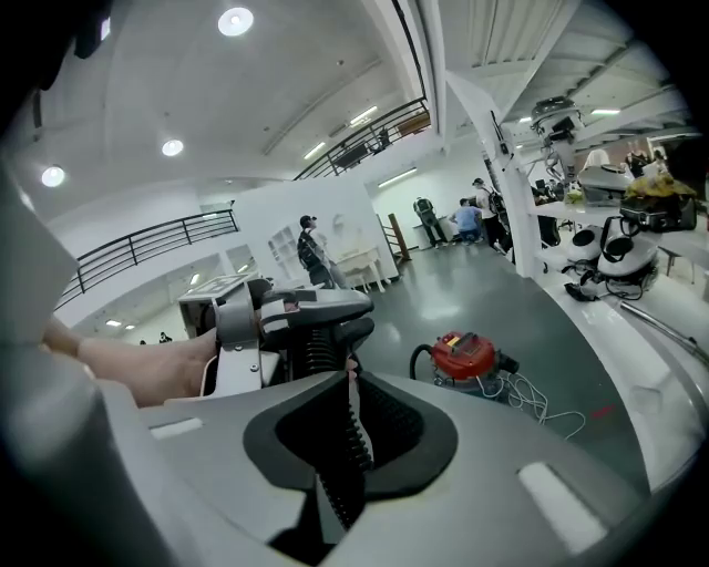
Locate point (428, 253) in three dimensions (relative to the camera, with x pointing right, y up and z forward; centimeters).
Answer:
(191.9, 88.6, 411.3)

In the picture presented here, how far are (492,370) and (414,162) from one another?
17.940 ft

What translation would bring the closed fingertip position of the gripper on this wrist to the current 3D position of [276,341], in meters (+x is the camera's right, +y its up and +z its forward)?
(-0.061, 0.005, 0.030)

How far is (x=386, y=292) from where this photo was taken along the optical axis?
9.072ft

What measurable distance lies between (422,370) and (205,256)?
17.152 ft

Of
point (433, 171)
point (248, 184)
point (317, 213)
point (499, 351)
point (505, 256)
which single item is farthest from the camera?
point (248, 184)

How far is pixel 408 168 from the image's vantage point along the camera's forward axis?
4219 mm

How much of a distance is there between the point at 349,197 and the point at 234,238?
12.228ft

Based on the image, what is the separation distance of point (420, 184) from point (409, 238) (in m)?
1.678

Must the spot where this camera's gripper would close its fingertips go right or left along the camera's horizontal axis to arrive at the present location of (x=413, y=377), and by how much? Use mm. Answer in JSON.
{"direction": "right", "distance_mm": 386}

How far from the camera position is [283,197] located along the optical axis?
3340 mm

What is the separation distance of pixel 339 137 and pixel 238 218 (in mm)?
5290

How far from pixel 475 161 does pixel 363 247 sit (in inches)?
173.94

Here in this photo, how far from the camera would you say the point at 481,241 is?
3.188 meters

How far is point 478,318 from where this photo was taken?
1.284m

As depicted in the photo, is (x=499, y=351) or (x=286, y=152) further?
(x=286, y=152)

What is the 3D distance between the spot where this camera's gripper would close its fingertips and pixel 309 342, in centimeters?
5.9

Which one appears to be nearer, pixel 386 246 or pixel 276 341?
pixel 276 341

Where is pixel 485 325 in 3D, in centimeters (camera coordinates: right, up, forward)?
(108.6, -31.4, 116.4)

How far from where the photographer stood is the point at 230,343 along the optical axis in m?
0.115

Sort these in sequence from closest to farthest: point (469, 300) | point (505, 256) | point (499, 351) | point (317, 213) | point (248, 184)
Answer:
point (499, 351)
point (469, 300)
point (505, 256)
point (317, 213)
point (248, 184)

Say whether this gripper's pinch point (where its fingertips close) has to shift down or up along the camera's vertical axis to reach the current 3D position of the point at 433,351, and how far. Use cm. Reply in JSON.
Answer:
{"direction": "down", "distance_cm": 26.1}

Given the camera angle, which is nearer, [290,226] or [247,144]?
[290,226]

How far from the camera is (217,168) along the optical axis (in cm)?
400.7

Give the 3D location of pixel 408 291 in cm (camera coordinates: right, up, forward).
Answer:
(81.4, -7.2, 246.5)

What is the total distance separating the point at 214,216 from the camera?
4.028 metres

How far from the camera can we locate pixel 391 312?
2089 mm
